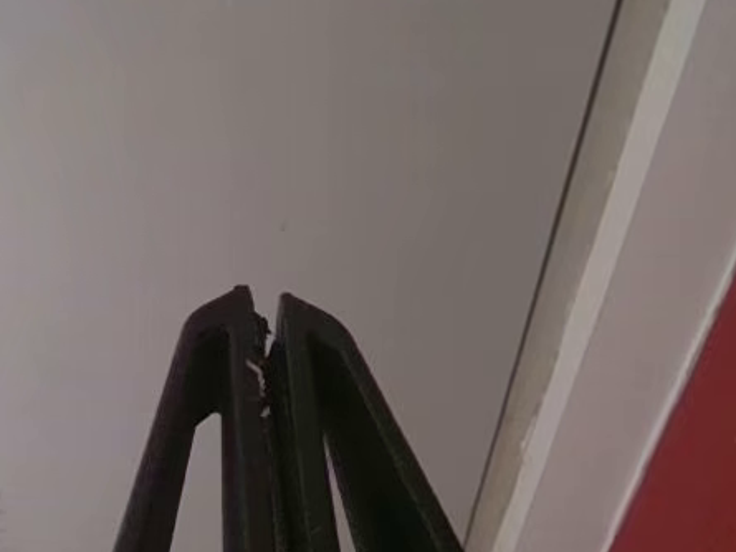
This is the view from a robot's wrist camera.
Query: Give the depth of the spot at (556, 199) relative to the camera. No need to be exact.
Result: 33 inches
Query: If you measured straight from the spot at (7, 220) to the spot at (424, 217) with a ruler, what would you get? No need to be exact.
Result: 12 inches
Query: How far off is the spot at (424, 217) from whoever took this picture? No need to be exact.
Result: 33 inches
